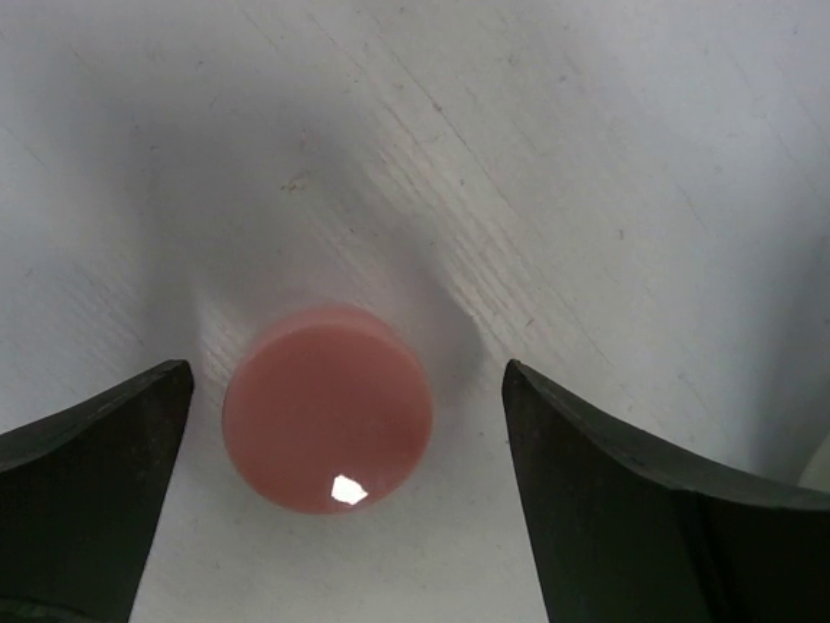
1. Can the hand, opened 42 mm, get around the pink round compact? (Y/N)
N
